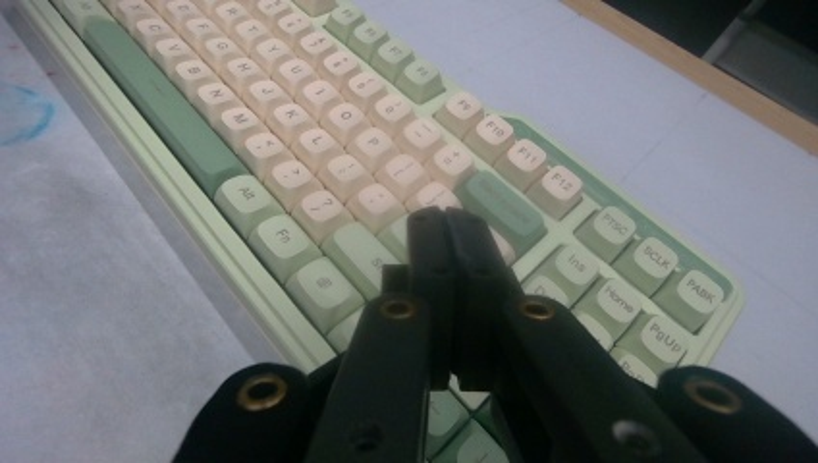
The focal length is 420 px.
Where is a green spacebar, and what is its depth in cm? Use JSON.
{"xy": [205, 157], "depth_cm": 16.0}
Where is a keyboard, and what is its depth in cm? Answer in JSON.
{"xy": [299, 132], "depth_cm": 17.6}
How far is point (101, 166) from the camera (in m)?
0.182
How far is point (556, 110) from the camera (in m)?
0.268
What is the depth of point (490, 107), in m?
0.259
